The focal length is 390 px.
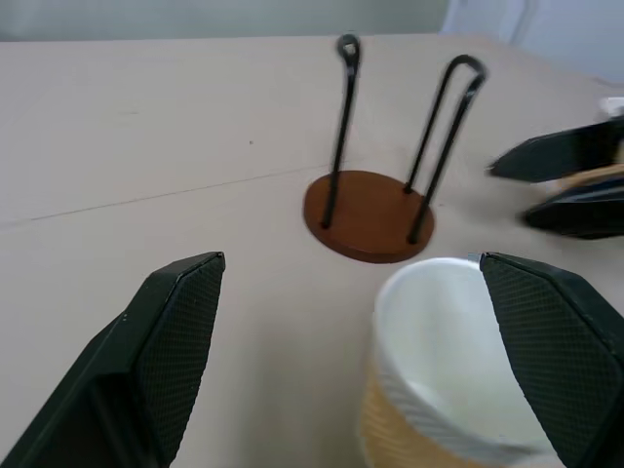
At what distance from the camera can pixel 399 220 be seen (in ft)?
0.970

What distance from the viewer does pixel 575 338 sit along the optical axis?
0.067m

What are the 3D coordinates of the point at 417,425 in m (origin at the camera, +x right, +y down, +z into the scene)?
(0.032, 0.058, 0.116)

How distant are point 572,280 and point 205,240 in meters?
0.228

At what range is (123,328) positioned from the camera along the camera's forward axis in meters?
0.065

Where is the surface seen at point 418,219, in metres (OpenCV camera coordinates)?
(0.077, -0.011, 0.278)

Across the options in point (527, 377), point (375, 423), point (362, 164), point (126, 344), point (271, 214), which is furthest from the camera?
point (362, 164)

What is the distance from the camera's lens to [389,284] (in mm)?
142

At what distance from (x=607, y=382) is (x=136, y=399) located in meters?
0.075

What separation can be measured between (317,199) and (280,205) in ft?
0.098

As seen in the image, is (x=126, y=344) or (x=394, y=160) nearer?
(x=126, y=344)

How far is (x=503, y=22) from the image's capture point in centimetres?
81.8

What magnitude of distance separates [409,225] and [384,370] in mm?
184

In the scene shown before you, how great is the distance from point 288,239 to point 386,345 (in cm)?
15.9

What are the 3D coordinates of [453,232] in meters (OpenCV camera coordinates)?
(0.109, -0.003, 0.297)

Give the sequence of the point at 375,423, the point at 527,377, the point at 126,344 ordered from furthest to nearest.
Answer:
the point at 375,423
the point at 527,377
the point at 126,344

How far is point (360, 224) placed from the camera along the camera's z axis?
28.7 cm

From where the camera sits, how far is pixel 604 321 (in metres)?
0.065

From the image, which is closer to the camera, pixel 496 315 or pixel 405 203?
pixel 496 315

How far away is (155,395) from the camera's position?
6.4cm

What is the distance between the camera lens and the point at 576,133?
226 mm

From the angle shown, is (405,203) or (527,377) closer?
(527,377)

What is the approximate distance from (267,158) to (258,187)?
0.153 feet
